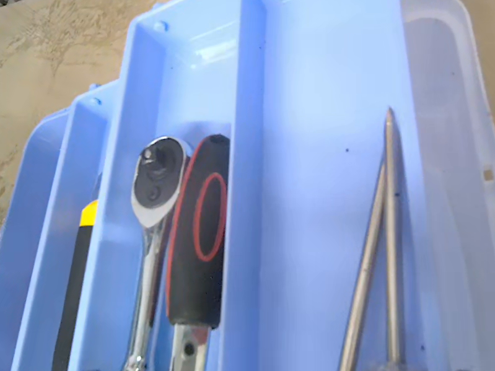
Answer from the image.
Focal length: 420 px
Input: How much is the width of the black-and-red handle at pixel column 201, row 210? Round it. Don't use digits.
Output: Two centimetres.
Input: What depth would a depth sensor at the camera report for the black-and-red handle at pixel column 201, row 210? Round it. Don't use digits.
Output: Sixteen centimetres.
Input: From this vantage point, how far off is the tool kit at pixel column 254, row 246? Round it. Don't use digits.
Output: Sixteen centimetres.
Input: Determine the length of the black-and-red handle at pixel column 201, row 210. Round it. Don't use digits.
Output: Seven centimetres.
